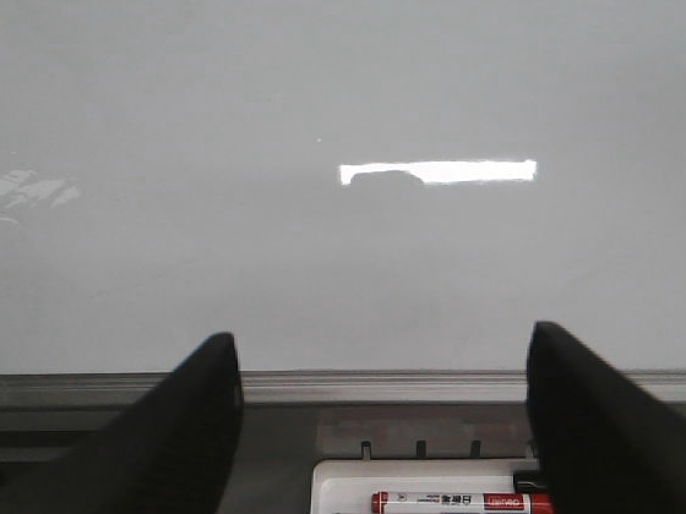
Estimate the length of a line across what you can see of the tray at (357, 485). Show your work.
True span ~ 14.5 cm
Opposite edges: (312, 487), (512, 485)
Apparent span = sqrt((512 - 312)**2 + (487 - 485)**2) = 200 px
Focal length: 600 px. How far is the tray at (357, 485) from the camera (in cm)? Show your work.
Distance = focal length * true span / apparent span = 600 * 14.5 / 200 = 43.5 cm
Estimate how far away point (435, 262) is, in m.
0.331
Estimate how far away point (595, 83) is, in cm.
32.3
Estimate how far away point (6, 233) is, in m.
0.333
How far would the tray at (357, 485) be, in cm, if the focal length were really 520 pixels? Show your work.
Distance = focal length * true span / apparent span = 520 * 14.5 / 200 = 37.7 cm
